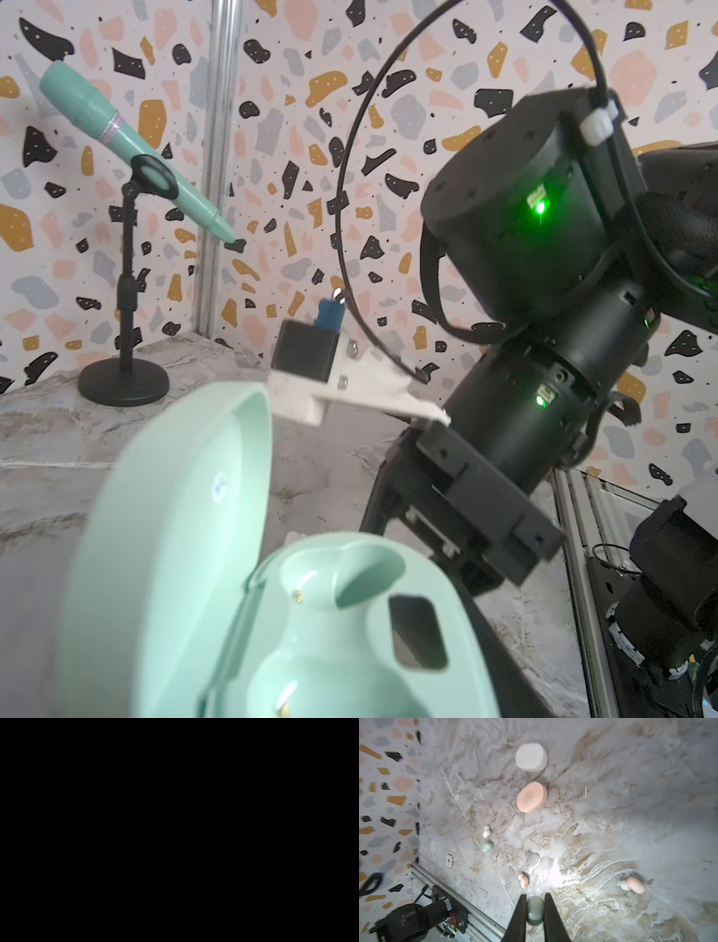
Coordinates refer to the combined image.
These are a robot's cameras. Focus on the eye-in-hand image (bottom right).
For a 0.03 m opening, is the shut pink case at [532, 796] narrow enough? Reply YES or NO.
NO.

Please report the distance between the lens and the mint green earbud at [535, 911]. [metres] Leave out the unit.
0.083

